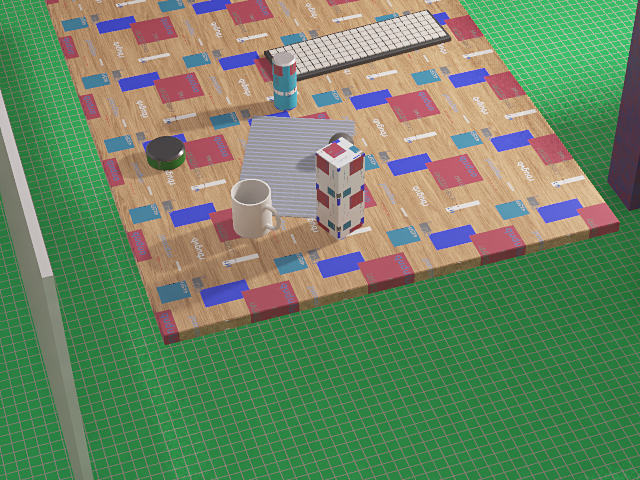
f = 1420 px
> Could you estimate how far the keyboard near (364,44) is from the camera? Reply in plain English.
Depth: 340 cm.
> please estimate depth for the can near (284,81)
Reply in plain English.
I'd estimate 318 cm.
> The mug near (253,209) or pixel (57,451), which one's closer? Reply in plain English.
Closer: the mug near (253,209)
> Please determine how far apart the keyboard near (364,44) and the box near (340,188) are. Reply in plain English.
roughly 68 cm
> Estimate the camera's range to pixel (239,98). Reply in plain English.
Estimated at 328 cm.
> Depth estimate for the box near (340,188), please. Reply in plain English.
284 cm from the camera.
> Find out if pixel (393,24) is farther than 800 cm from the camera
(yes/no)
No
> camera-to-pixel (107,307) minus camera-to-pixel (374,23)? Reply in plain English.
It's 64 cm farther away.
